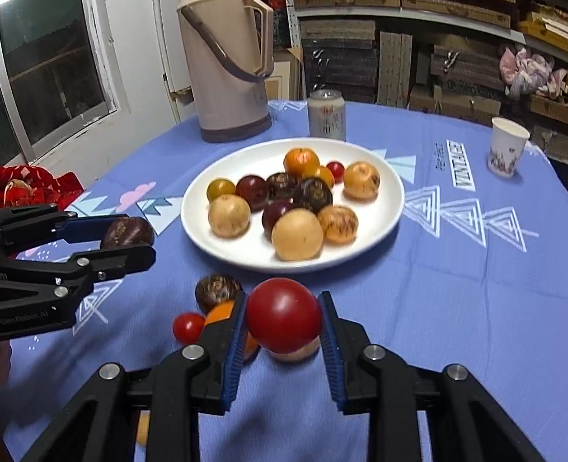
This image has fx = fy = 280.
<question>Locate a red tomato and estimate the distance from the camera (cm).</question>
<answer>column 283, row 315, 9.9 centimetres</answer>
